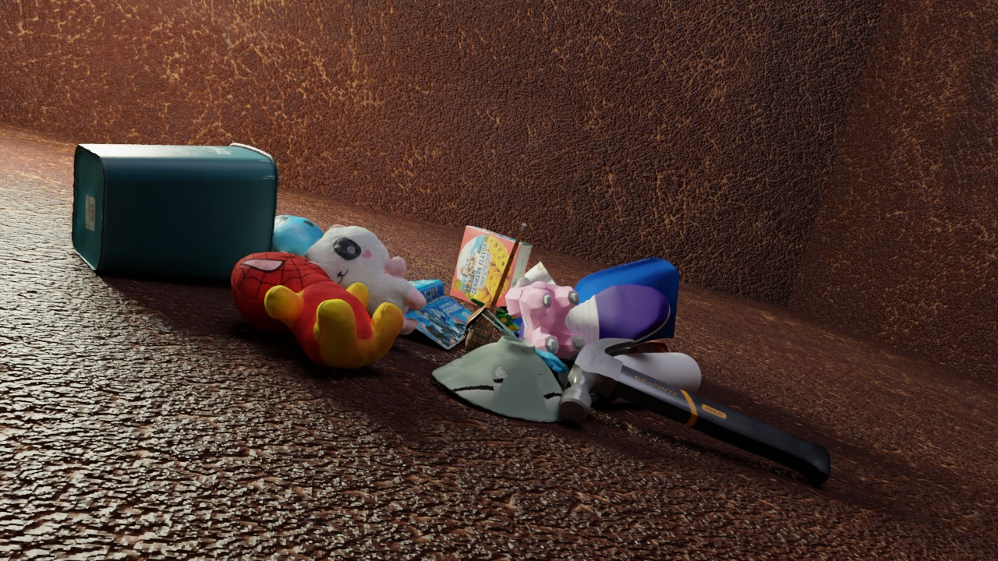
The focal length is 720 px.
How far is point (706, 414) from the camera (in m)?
0.81
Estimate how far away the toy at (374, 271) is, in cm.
93.7
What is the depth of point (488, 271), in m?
1.35
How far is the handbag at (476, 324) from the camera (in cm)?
101.8
